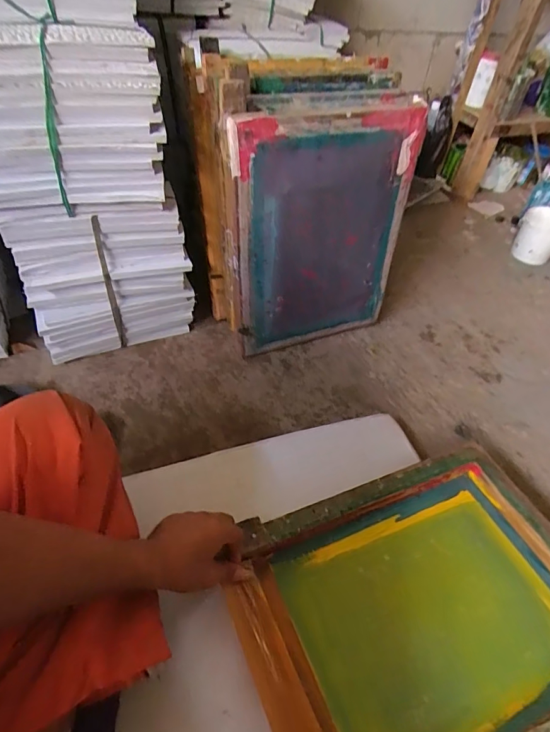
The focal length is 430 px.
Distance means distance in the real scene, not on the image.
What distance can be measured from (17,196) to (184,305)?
1.115 ft

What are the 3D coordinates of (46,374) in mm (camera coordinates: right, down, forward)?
(-433, 16, 820)

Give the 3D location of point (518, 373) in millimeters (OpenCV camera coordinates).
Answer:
(525, 17, 930)

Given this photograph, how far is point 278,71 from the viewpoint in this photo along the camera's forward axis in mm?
746

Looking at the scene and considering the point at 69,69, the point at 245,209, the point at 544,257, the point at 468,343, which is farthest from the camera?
the point at 544,257

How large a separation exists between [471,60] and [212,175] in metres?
0.897

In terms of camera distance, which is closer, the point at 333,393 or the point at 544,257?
the point at 333,393

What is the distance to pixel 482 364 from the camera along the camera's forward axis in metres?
0.941

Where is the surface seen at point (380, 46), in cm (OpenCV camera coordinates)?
(29.5, -89.7, 121.1)

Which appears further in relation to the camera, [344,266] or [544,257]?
[544,257]

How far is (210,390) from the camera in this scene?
83.9 centimetres

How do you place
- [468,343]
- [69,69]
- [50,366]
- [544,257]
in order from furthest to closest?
[544,257] > [468,343] > [50,366] > [69,69]

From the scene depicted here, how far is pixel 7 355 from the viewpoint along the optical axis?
0.844 m

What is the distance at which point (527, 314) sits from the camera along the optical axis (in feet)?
3.480

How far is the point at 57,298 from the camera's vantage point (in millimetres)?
774

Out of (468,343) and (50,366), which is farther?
(468,343)

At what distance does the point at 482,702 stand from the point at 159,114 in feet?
2.857

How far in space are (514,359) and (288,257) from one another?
22.05 inches

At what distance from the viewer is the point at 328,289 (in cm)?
89.9

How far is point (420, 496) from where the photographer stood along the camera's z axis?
685 millimetres

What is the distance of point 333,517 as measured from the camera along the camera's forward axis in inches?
24.69

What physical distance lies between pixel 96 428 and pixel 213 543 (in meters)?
0.196

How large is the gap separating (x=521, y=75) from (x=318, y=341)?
906 mm
